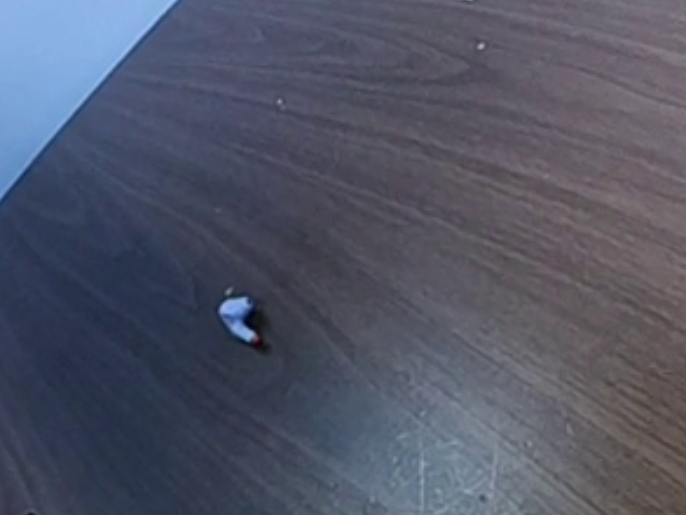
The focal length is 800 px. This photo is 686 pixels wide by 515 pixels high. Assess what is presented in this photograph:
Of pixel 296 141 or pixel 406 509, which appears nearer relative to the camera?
pixel 406 509

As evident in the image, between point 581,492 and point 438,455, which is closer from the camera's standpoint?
point 581,492

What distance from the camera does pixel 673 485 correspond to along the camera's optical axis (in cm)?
24.8

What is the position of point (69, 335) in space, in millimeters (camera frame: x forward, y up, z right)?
(488, -49, -176)

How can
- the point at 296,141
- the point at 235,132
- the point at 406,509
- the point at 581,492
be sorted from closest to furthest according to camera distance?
the point at 581,492 < the point at 406,509 < the point at 296,141 < the point at 235,132

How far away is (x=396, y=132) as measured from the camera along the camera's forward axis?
1.436 feet

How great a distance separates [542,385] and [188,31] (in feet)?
1.631

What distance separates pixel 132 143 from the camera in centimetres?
60.1

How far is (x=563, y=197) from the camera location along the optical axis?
13.71 inches

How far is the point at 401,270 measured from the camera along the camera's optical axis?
1.223 feet

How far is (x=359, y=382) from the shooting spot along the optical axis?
0.345 metres

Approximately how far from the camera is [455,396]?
12.41 inches

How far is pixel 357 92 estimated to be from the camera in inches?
18.89

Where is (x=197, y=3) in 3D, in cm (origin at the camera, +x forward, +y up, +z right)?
(70.5, 23.7, -12.8)

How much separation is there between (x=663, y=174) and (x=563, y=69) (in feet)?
0.317

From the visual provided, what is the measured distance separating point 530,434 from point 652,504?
5.6 centimetres

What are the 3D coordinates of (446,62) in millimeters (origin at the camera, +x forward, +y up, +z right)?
(452, 113, 61)

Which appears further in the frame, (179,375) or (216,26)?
(216,26)

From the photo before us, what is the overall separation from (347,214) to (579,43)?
0.511ft

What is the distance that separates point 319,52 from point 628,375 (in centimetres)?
33.1

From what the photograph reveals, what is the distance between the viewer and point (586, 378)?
291 millimetres

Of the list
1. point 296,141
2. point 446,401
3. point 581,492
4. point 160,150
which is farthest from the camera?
point 160,150

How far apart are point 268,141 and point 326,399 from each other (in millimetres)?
207
